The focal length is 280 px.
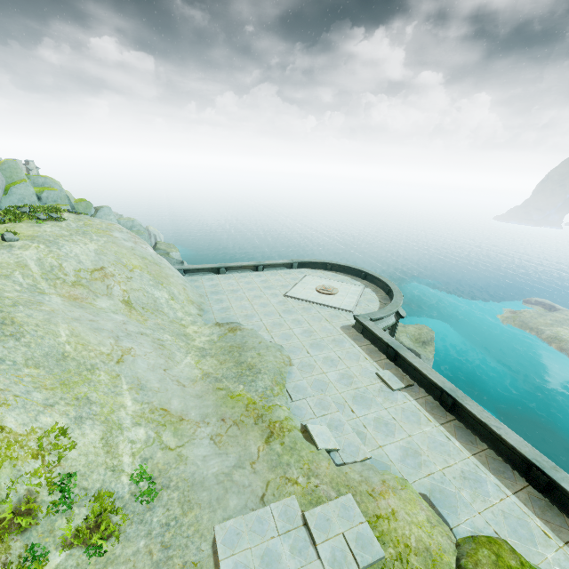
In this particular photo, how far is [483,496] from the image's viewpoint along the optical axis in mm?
9594

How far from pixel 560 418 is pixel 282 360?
36.5 m

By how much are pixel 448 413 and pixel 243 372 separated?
9569mm

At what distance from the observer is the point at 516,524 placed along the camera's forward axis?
8.87 meters

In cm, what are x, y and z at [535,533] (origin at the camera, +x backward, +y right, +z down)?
(-868, 766, 761)

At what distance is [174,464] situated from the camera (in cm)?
923

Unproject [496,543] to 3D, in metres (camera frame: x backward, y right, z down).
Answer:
(-7.59, 5.65, 6.91)

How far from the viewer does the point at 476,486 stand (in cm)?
989

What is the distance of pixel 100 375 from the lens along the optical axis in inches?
416

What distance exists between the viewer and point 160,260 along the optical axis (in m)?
21.1

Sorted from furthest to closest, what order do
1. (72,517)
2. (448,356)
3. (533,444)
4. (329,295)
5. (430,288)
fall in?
(430,288) → (448,356) → (533,444) → (329,295) → (72,517)

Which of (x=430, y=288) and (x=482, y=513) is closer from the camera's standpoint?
(x=482, y=513)

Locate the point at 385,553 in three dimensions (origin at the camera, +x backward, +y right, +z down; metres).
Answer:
(-7.48, 2.65, 7.07)

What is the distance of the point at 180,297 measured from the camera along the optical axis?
19.2 m

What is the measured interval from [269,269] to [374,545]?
23.0m

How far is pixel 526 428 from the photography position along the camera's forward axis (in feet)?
105

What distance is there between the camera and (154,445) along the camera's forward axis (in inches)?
375

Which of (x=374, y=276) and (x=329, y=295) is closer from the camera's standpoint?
(x=329, y=295)

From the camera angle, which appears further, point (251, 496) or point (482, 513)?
point (482, 513)

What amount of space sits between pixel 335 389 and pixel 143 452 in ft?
27.5

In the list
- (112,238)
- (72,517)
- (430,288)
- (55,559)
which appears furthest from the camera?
(430,288)

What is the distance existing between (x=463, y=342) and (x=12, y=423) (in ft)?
152

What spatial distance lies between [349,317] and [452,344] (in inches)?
1086
